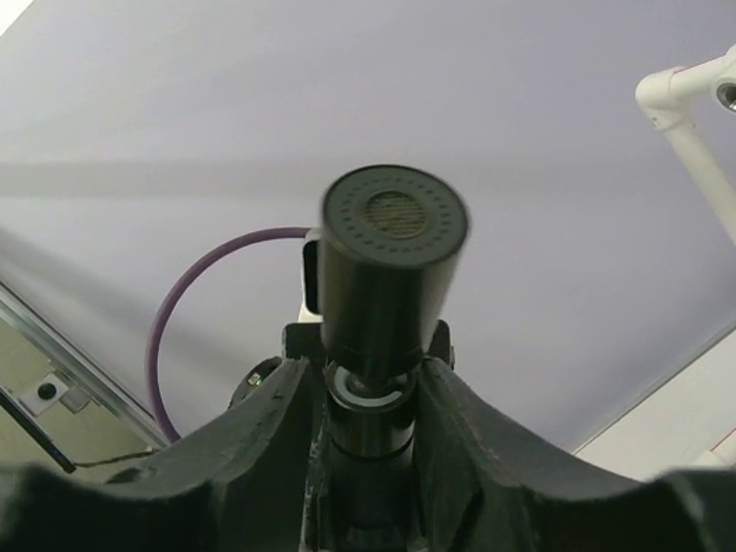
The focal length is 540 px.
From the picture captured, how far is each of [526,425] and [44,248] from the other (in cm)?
73.6

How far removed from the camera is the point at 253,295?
756 millimetres

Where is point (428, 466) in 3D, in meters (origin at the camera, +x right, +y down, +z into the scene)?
(0.014, 0.045, 0.124)

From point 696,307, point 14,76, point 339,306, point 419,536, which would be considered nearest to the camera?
point 339,306

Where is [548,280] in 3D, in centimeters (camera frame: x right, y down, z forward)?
(25.8, 0.6, 77.0)

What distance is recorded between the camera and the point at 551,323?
0.782m

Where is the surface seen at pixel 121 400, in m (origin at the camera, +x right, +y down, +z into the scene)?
(-0.357, 0.180, 0.766)

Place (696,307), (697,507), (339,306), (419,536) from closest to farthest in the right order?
(697,507), (339,306), (419,536), (696,307)

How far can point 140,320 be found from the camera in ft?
2.487

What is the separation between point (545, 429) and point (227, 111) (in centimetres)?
64.6

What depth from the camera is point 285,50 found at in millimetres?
700

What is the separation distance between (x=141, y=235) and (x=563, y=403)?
2.155ft

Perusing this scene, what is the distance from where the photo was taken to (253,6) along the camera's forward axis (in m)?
0.690

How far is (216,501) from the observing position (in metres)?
0.059

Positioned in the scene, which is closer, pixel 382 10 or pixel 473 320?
pixel 382 10

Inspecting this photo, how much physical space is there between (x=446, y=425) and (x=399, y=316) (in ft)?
0.076

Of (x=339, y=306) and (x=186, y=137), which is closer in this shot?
(x=339, y=306)

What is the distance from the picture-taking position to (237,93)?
0.707 meters

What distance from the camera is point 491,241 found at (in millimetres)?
756

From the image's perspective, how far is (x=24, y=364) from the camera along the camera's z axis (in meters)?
3.019

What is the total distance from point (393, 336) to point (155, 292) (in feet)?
2.316

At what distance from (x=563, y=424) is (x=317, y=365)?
2.267 feet

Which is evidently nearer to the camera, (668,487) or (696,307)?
(668,487)
